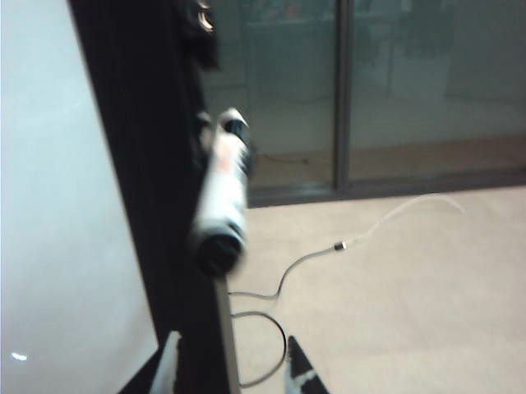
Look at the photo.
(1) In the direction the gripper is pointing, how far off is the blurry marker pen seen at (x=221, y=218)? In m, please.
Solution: Around 0.029m forward.
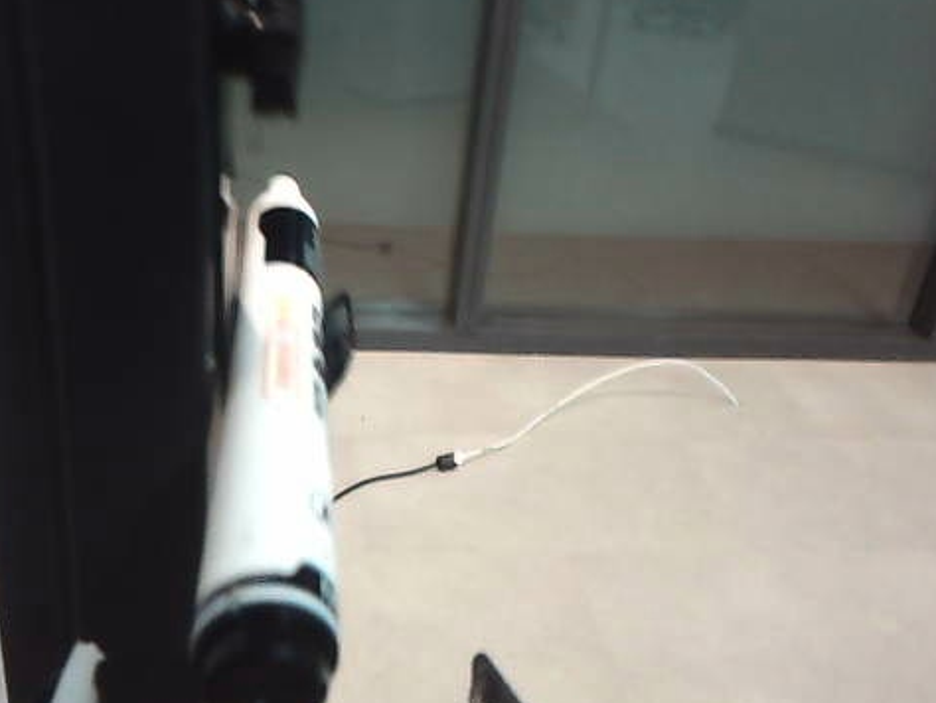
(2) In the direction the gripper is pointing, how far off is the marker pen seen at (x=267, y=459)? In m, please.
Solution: Around 0.021m forward.
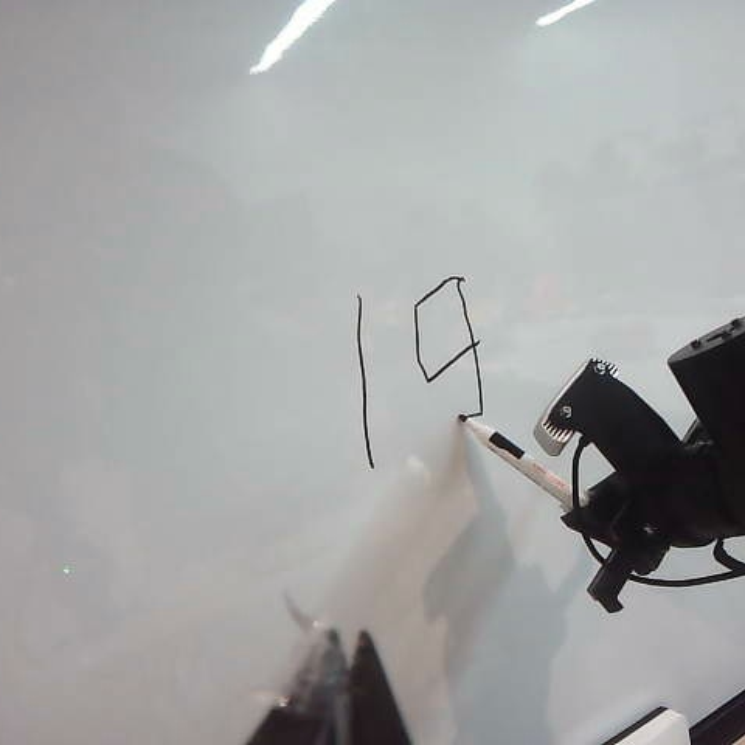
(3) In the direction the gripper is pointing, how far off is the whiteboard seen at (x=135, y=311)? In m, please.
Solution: Around 0.339m forward.
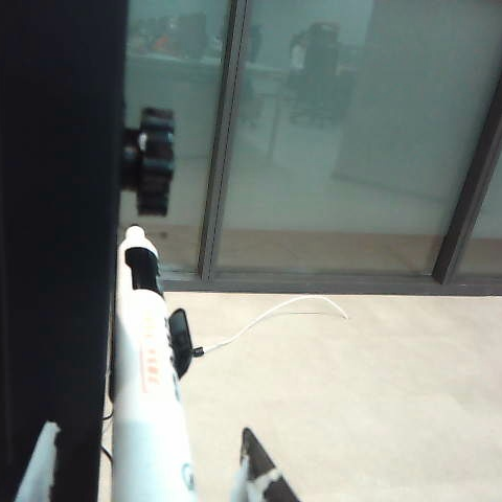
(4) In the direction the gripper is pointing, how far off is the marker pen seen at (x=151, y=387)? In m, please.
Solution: Around 0.007m forward.
